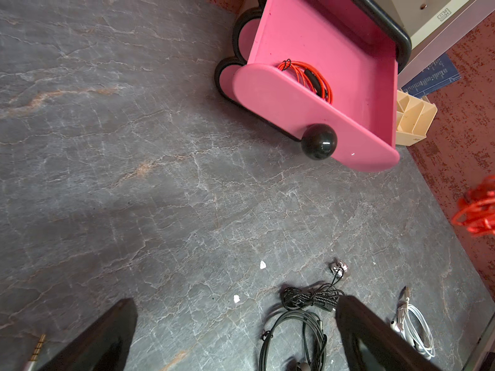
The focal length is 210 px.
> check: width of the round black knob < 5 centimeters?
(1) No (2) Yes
2
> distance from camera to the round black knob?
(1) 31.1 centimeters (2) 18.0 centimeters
2
